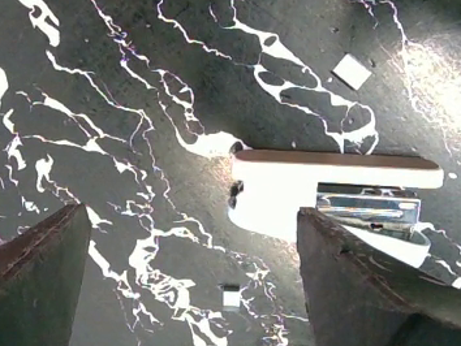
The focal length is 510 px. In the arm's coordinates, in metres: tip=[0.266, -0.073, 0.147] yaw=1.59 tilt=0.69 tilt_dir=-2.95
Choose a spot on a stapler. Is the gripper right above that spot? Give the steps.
Stapler: at (331, 187)
Going straight down, the gripper lands at: (226, 137)
Offset right in the image ≈ 0.056 m
Offset up in the image ≈ -0.019 m
Image right, in the arm's axes = (cos(yaw), sin(yaw)) = (cos(1.59), sin(1.59)) = (-0.019, 1.000)
Image up, in the arm's axes = (-sin(yaw), cos(yaw)) = (-1.000, -0.019)
Move = offset right * image right + offset up * image up = 0.056 * (-0.019, 1.000) + (-0.019) * (-1.000, -0.019) = (0.018, 0.056) m
Target = tip + move = (0.266, -0.073) + (0.018, 0.056) = (0.284, -0.017) m
Distance to move = sqrt(0.018^2 + 0.056^2) = 0.059 m
Lined up (within 0.02 m)? 0.059 >= 0.02, so no
